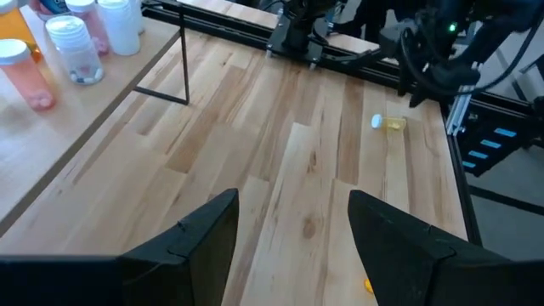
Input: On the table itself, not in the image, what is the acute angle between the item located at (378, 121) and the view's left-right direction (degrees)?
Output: 4°
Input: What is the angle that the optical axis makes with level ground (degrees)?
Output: 52°
